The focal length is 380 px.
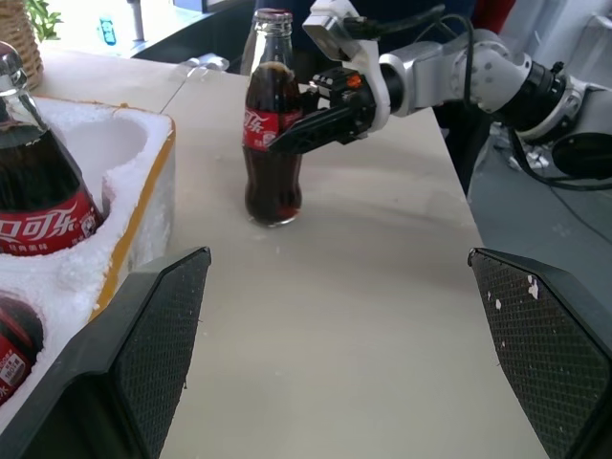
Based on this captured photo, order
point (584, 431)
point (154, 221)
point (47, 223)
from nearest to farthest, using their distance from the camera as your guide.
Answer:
point (584, 431)
point (47, 223)
point (154, 221)

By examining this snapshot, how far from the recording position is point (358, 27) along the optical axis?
297mm

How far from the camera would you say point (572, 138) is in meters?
0.35

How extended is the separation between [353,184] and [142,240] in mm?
251

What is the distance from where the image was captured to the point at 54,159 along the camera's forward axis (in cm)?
18.5

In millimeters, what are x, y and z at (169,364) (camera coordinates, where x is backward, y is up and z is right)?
(-75, -27, -27)

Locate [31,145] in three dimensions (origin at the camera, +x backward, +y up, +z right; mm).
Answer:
(-175, 40, -129)

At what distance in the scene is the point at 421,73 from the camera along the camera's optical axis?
342 mm

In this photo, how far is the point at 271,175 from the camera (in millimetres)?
323

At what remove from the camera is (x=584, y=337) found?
0.200 ft

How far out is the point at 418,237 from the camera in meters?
0.38

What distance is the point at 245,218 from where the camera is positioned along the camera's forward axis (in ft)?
1.20

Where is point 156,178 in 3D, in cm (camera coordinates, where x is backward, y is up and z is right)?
(-25.8, 3.6, -10.2)

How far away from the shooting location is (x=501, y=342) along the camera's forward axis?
0.286ft

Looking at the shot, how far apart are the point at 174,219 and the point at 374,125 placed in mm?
197

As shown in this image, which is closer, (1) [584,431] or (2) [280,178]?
(1) [584,431]

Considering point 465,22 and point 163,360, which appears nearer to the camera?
point 163,360

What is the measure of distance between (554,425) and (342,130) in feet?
0.91

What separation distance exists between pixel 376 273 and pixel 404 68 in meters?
0.19

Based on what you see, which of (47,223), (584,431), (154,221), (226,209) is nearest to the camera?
(584,431)

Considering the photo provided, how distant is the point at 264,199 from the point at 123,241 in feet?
0.50

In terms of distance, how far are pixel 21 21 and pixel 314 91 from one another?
0.40 m
